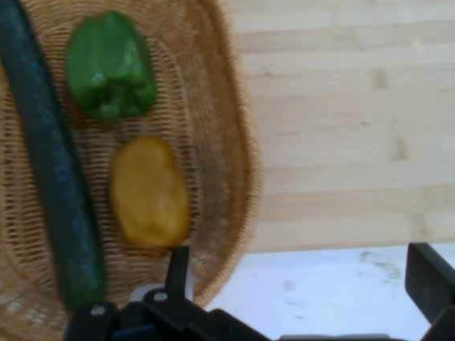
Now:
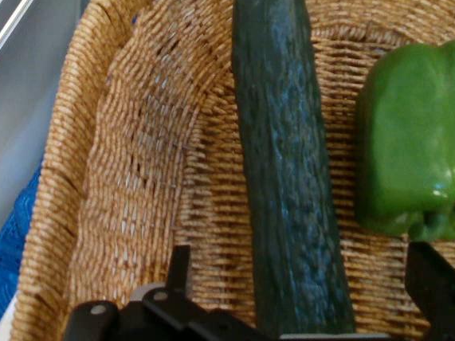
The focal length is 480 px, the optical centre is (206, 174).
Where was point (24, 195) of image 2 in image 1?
out of view
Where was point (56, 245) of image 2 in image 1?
out of view
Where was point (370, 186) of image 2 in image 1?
[71, 89]
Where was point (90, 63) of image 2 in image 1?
out of view
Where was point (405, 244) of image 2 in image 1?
[123, 124]
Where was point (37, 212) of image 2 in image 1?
out of view
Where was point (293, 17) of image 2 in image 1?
[13, 15]
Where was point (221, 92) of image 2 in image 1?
hidden
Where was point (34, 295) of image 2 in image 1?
out of view
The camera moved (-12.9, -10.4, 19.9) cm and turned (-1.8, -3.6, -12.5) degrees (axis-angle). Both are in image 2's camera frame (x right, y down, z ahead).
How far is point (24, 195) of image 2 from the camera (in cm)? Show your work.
Match in image 1: out of view, so can't triangulate
Depth: about 49.3 cm
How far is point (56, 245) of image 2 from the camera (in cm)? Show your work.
Match in image 1: out of view, so can't triangulate
Depth: about 17.0 cm
